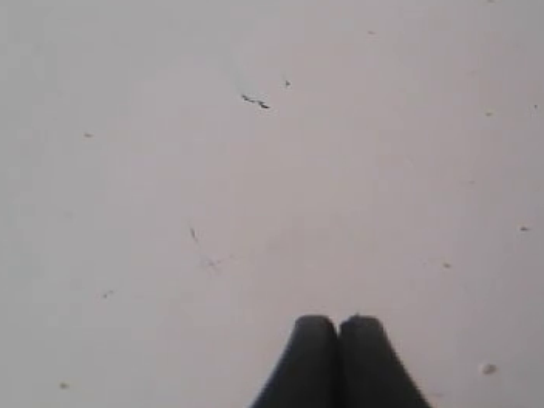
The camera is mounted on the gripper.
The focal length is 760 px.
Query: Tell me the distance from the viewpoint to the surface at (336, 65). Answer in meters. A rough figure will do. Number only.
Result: 0.33
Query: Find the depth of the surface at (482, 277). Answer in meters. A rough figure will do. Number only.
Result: 0.25
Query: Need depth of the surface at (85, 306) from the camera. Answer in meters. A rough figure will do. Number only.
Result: 0.27
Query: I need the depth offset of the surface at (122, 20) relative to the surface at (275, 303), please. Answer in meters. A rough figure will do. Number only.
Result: 0.10
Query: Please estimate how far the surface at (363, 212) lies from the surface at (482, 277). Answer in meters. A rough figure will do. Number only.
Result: 0.05
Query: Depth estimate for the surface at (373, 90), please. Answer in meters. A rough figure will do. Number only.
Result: 0.31
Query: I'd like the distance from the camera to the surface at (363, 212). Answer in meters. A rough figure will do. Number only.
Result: 0.28
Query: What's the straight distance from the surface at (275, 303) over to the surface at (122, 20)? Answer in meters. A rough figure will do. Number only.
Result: 0.17
